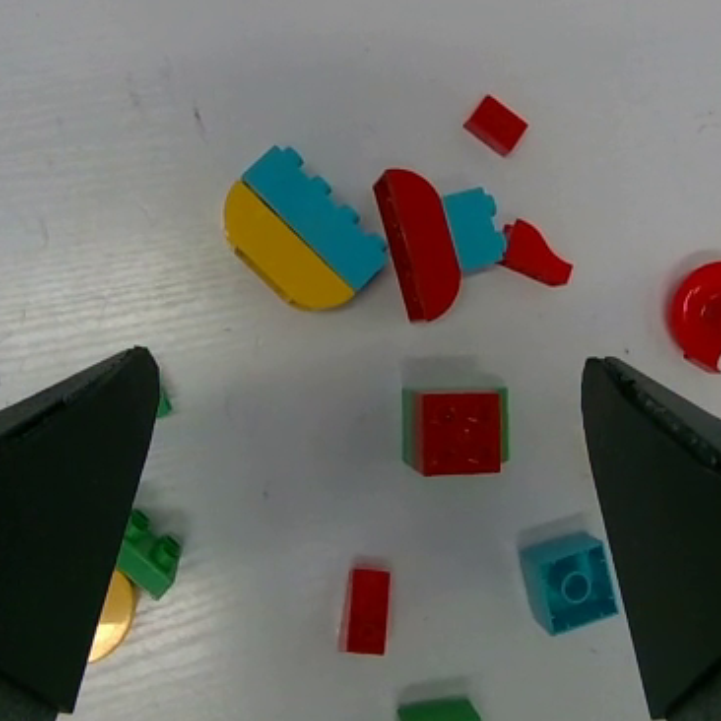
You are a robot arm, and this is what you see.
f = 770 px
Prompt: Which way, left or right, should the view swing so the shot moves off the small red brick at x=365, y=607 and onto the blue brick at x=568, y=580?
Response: Right

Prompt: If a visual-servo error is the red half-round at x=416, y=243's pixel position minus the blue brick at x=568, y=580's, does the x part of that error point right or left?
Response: Left

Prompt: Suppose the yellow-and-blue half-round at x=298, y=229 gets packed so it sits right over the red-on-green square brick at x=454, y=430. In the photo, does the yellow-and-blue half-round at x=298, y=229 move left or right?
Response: Right

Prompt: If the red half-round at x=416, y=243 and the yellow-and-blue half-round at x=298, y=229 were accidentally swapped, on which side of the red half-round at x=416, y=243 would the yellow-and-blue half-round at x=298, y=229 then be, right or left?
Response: Right

